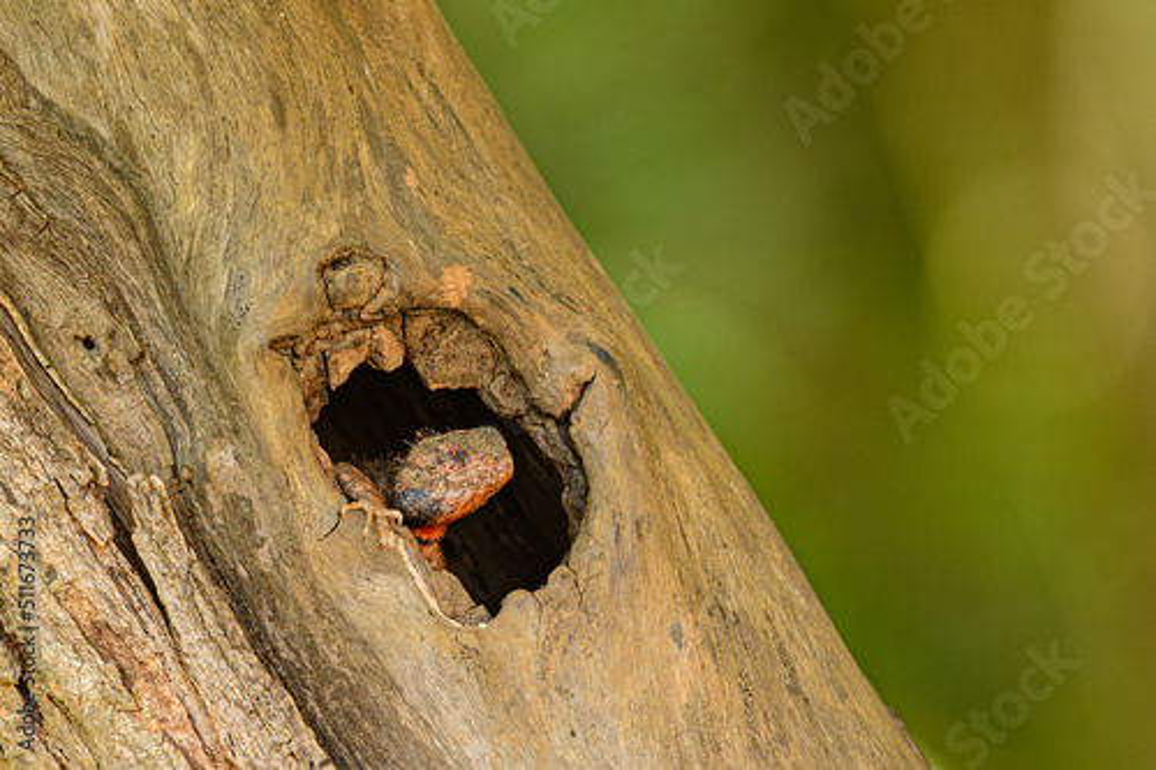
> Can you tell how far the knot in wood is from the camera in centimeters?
34.3 centimeters
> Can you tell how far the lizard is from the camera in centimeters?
35.2 centimeters
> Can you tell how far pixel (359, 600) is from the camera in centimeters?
33.6 centimeters
